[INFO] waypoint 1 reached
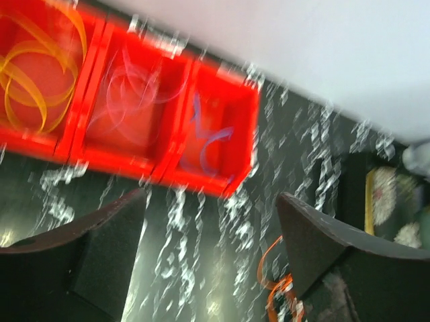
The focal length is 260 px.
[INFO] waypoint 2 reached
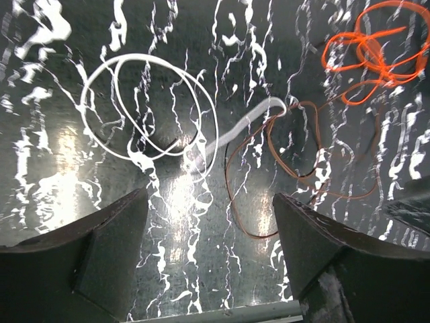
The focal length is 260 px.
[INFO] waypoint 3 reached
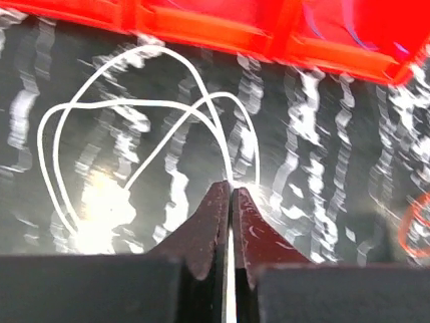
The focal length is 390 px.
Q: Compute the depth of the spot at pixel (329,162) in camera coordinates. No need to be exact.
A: It's roughly 37 cm from the lens.
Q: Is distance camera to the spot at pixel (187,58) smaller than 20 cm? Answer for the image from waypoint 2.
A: no
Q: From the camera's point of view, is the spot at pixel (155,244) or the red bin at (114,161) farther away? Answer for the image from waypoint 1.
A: The spot at pixel (155,244) sits farther back.
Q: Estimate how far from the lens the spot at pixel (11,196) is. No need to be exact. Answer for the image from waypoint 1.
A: Roughly 32 cm.
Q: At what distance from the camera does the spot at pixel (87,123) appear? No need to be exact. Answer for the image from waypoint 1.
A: Roughly 31 cm.
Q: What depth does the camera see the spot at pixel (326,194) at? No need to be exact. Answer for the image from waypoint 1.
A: 59 cm from the camera.
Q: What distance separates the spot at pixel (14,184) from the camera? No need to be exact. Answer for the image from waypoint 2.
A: Looks like 23 cm.
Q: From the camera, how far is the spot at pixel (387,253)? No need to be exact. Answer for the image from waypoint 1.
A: Close to 6 cm.
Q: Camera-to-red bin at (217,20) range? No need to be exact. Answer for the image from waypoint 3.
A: Close to 31 cm.
